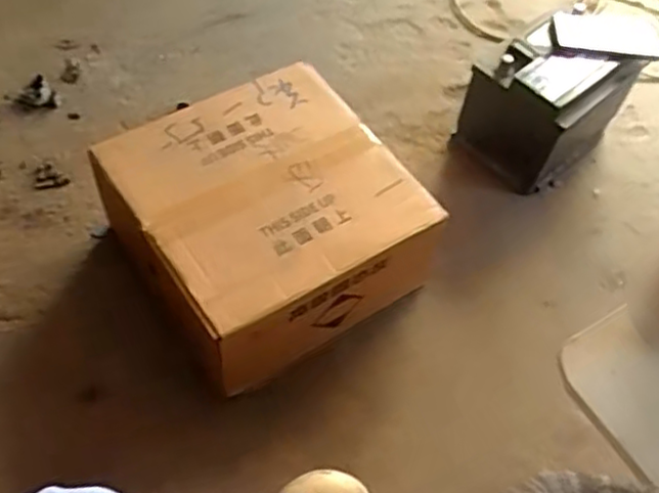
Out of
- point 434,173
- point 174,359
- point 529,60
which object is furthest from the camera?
point 434,173

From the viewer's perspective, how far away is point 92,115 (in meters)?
1.142

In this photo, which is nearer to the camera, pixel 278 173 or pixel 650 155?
pixel 278 173

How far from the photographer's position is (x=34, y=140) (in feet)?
3.737

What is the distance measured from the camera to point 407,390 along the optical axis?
906 millimetres

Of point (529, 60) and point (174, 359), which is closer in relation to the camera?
point (174, 359)

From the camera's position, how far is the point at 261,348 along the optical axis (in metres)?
0.835

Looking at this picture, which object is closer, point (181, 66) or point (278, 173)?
point (278, 173)

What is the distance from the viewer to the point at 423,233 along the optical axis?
0.875 m

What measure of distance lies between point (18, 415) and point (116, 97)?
0.527 metres

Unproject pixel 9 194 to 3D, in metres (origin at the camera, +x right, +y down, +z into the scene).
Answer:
(-0.469, -0.076, 1.060)

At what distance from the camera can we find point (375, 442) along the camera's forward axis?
0.892m

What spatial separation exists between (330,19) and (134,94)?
35.7 cm

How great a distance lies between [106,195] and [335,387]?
369mm

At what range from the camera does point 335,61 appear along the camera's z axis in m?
1.195

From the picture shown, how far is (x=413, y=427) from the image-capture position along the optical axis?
2.934 feet

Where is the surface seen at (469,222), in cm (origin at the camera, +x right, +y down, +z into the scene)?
(20.8, -3.6, 106.8)

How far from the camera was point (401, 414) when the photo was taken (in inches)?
35.39

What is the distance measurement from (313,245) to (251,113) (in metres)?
0.218

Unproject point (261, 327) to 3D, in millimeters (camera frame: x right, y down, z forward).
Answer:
(-76, 91, 799)

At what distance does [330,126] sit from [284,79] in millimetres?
95

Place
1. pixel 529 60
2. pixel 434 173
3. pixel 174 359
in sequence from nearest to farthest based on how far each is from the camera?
pixel 174 359 < pixel 529 60 < pixel 434 173

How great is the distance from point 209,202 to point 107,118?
361mm
